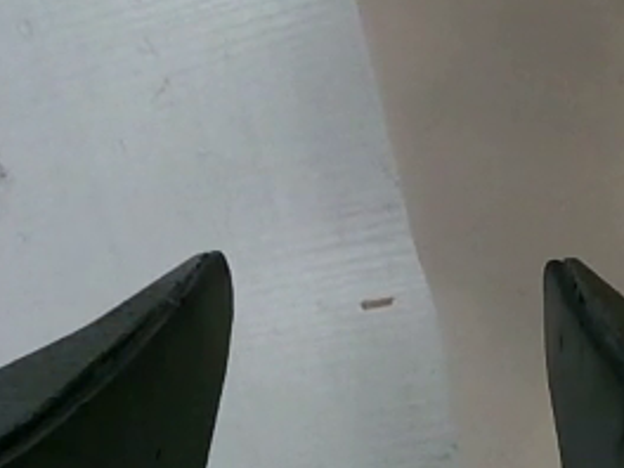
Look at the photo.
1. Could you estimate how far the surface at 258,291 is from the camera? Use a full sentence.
From where the picture was taken, the surface at 258,291 is about 29.9 cm away.
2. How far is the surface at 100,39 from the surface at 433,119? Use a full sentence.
A string stretched from the surface at 100,39 to the surface at 433,119 would measure 10.0 cm.
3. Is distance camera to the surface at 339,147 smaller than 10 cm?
No.
